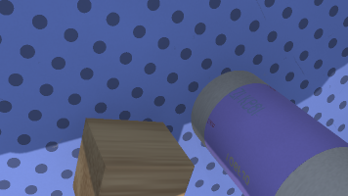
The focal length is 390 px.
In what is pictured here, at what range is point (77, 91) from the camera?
0.161m

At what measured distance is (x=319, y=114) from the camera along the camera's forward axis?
224 millimetres

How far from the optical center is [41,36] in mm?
146

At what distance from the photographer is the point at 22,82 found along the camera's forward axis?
150 millimetres

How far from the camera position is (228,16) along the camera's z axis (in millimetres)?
173

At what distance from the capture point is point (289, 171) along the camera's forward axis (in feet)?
0.429

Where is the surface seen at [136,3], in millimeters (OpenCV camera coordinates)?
(-15, -36, 154)

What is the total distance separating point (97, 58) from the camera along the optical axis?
6.21 inches

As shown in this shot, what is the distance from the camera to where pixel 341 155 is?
0.129 metres

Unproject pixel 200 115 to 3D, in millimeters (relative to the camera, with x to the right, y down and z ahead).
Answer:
(12, 8, 180)

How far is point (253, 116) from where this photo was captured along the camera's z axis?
156mm
